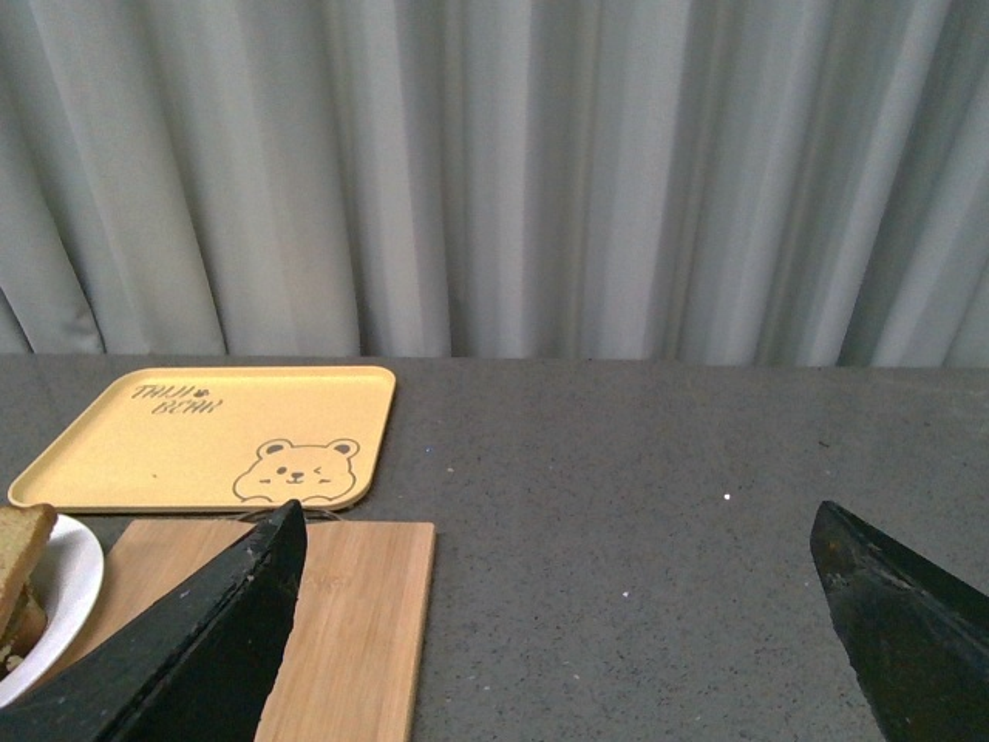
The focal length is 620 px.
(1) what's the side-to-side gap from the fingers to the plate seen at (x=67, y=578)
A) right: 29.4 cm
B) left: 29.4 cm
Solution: B
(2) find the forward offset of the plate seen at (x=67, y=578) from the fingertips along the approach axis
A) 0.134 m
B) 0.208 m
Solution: B
